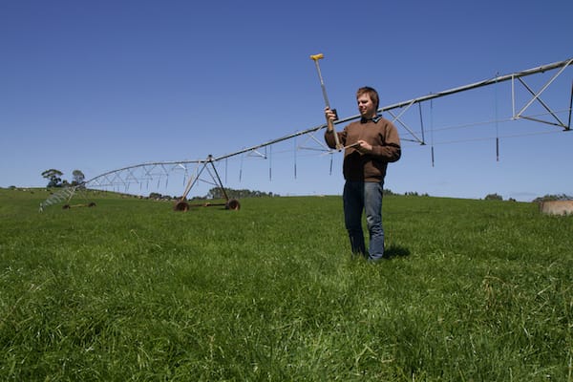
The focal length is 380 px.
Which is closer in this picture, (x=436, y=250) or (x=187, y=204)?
(x=436, y=250)

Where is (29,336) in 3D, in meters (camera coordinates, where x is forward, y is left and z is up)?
(2.54, 1.73, -0.98)

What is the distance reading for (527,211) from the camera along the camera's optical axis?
14781 millimetres

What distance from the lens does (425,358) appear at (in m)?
2.17

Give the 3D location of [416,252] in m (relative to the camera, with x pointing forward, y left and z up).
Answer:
(5.75, -1.98, -0.93)

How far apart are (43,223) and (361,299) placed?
11700 mm

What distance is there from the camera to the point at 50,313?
284 cm

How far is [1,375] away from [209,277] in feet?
6.38

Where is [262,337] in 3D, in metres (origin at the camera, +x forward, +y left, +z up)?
(2.44, 0.16, -0.94)

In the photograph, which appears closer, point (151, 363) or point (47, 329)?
point (151, 363)

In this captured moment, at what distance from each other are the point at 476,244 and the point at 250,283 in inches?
172

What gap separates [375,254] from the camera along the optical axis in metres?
5.04

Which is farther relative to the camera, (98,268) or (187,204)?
(187,204)

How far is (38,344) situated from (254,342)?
1.42m

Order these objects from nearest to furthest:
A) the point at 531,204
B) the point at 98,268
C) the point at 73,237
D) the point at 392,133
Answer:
the point at 98,268 → the point at 392,133 → the point at 73,237 → the point at 531,204

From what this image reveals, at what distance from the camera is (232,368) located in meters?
2.08

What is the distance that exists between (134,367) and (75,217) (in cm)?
1468

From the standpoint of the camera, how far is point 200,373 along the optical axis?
2.09 m

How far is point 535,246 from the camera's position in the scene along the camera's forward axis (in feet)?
19.5

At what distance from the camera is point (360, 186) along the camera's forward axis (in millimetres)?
5289

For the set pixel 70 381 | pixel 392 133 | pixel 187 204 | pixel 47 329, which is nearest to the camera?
pixel 70 381

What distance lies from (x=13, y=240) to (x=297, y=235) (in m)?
5.73

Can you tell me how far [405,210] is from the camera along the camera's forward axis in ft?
64.2
